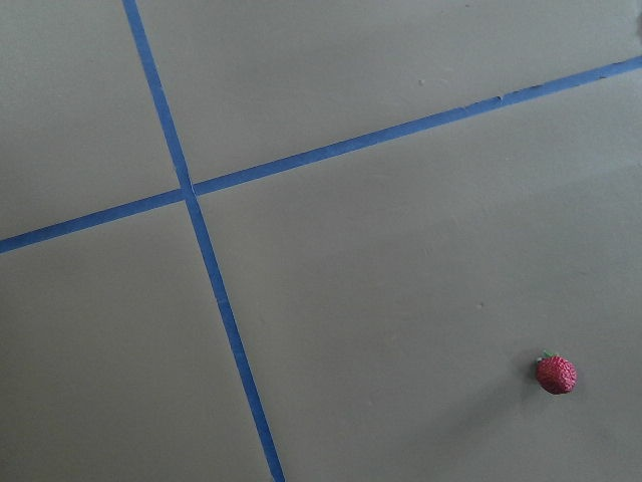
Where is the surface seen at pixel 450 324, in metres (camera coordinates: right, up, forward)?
(0.109, -0.068, 0.392)

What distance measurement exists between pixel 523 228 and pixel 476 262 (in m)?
0.048

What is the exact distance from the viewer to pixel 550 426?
0.401 meters

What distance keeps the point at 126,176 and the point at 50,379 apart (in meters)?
0.176

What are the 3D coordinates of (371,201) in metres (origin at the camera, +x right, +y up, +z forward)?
(0.041, 0.035, 0.383)

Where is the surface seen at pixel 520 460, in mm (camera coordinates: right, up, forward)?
(172, -187, 402)

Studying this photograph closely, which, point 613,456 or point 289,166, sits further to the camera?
point 613,456

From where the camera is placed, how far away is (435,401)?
15.57 inches

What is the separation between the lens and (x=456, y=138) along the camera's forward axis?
38.3 cm

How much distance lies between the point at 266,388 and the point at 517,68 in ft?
1.097

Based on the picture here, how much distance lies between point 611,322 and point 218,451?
0.350 m

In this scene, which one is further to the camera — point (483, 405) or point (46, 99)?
point (483, 405)

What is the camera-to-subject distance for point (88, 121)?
369mm

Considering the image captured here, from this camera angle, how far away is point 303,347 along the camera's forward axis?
1.270 ft

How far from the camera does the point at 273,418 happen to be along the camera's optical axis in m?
0.389

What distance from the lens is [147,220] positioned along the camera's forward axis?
375mm

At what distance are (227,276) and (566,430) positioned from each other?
12.56 inches

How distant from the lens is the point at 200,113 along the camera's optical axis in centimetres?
37.2

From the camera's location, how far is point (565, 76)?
384 millimetres

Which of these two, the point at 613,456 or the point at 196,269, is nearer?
the point at 196,269

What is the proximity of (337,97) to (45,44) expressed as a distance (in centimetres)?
23.3
